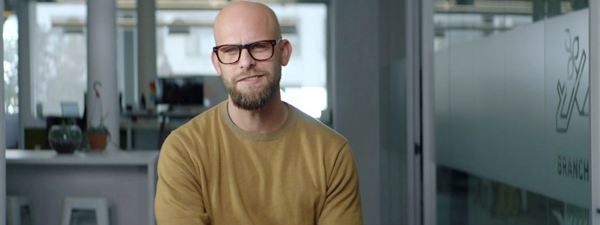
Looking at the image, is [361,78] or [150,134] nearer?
[361,78]

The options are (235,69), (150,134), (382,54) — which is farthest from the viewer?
(150,134)

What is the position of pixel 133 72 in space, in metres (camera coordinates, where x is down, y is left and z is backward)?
(-1.03, 4.29, -18.19)

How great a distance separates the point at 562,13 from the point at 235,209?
6.52ft

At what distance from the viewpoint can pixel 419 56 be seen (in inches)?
213

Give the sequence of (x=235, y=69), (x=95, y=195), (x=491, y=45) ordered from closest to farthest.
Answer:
(x=235, y=69)
(x=491, y=45)
(x=95, y=195)

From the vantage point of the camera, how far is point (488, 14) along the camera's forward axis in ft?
12.6

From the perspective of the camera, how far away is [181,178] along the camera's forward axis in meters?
1.60

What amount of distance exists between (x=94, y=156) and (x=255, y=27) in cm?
327

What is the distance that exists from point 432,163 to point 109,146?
96.2 inches

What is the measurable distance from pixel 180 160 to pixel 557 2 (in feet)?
6.73

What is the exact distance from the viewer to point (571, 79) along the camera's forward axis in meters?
3.00

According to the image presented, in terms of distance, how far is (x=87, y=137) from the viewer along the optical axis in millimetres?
4904

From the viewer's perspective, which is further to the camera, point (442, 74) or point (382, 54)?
point (382, 54)

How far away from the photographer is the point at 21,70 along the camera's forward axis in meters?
13.9

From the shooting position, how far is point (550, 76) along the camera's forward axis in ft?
10.4

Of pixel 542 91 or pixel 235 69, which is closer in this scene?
pixel 235 69

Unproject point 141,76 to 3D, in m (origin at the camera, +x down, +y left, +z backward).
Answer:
(-0.58, 2.57, -11.41)

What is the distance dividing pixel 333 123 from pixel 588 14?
474cm

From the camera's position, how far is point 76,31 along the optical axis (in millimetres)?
18596

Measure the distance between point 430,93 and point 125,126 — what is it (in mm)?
5066

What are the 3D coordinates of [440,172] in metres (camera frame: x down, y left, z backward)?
(0.42, -0.99, -5.06)

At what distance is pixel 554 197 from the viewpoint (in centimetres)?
312
